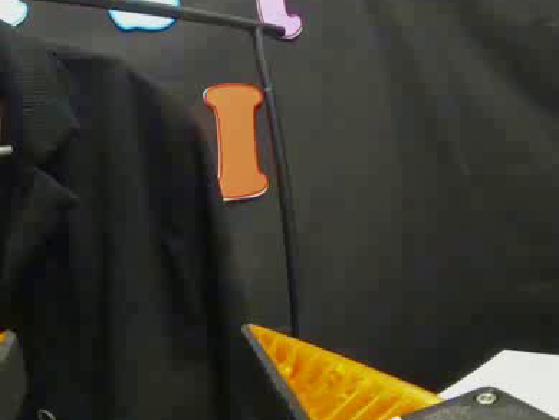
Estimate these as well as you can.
Input: Depth-wise, which is further back, the black jacket at pixel (x=45, y=265) or the spot at (x=232, y=143)?
Output: spot at (x=232, y=143)
Input: What's the distance to the spot at (x=260, y=239) from the camera position? Measure in millimeters. Roughly is fine. Number only.
Output: 1134
Input: How far is the spot at (x=278, y=253) from where the picture was taken? Measure in millimeters. Roughly is fine. Number only.
Output: 1161
Input: By how much does the camera's distance to the spot at (x=428, y=81) exceed its distance to the spot at (x=263, y=26)? Measure in millimeters. Roughly is fine. Number only.
Output: 736
Input: Distance of the spot at (x=181, y=236) from the lens? Measure in millimeters. Roughly is fine. Number only.
Output: 332
